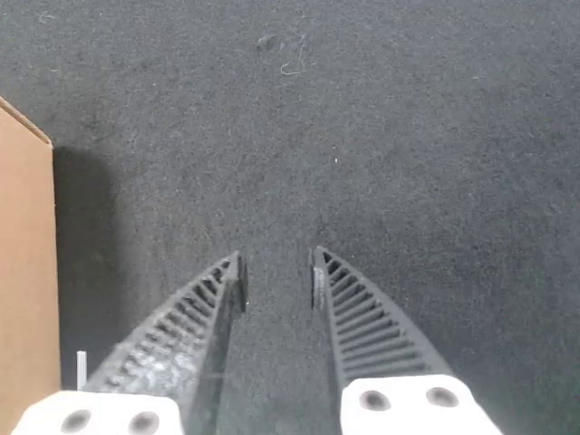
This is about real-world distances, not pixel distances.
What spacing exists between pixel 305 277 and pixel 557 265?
0.387 feet

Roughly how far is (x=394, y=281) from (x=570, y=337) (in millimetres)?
80

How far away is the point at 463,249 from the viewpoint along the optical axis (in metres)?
0.199

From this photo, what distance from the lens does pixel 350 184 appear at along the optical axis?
0.210 meters

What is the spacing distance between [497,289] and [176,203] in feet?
0.535

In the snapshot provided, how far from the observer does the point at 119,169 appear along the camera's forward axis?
0.736ft

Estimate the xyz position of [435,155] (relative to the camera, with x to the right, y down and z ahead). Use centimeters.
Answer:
(7.8, -2.9, 21.3)

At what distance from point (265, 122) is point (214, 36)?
0.217 ft

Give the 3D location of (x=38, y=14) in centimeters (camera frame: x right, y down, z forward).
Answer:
(-15.6, -12.5, 26.0)

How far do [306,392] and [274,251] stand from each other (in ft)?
0.217

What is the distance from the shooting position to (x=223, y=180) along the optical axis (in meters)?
0.215

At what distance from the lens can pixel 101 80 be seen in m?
0.242

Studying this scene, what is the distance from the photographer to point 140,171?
0.222m

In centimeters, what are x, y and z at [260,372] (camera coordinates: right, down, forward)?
(-1.1, 7.3, 18.9)

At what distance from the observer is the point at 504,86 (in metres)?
0.220

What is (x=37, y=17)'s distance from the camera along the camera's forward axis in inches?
10.21

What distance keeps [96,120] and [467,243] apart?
208 mm

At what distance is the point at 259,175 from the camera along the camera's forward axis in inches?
8.42
